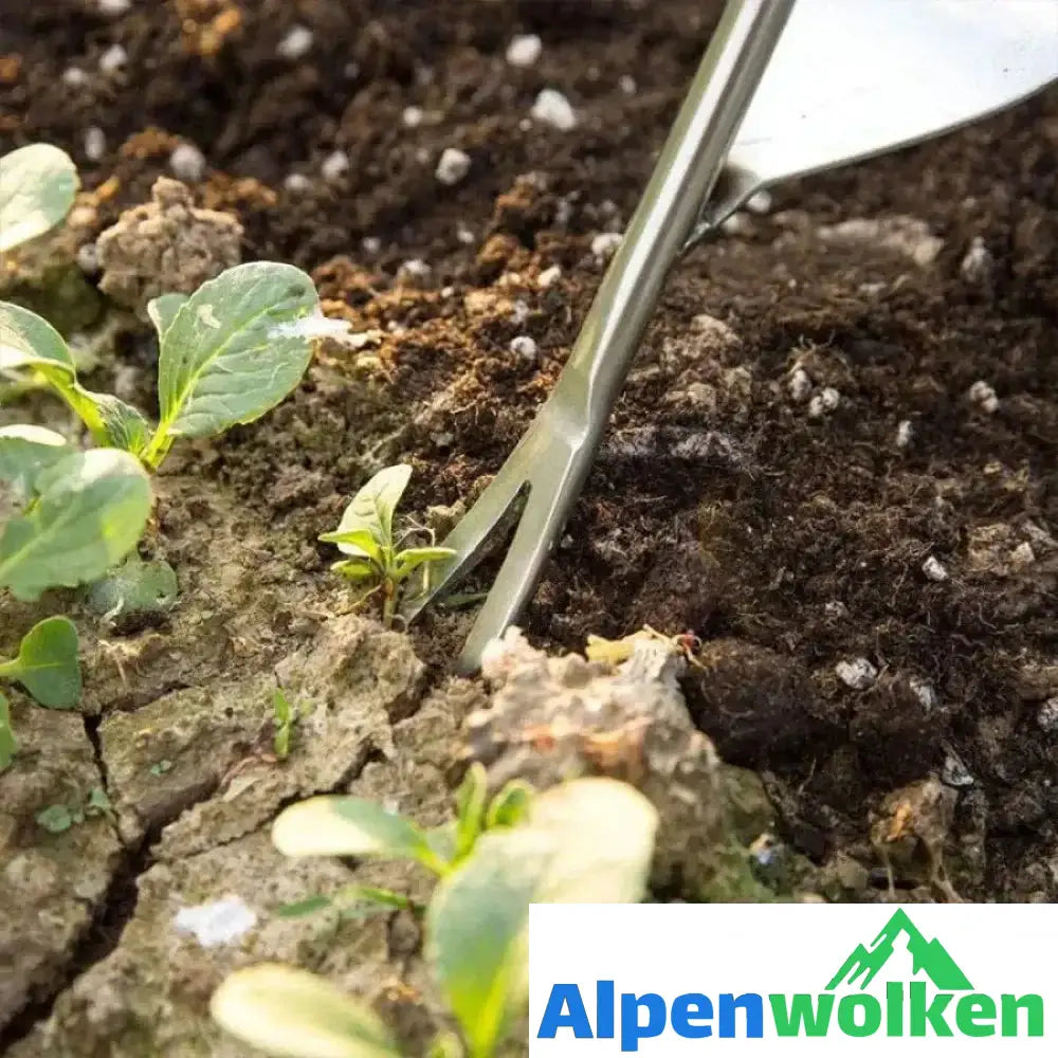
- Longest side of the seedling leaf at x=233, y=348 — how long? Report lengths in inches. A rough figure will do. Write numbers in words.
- two inches
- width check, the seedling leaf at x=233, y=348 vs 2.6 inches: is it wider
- nope
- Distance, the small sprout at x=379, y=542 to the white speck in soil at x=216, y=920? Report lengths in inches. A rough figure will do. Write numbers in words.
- four inches
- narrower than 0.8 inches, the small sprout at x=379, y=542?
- nope
